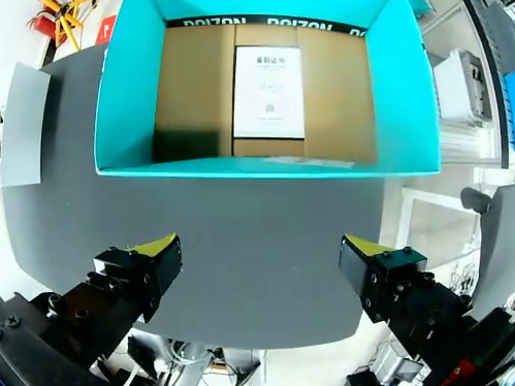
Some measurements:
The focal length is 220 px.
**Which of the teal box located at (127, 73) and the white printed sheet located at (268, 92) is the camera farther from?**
the white printed sheet

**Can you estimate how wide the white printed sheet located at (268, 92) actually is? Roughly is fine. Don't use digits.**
eleven centimetres

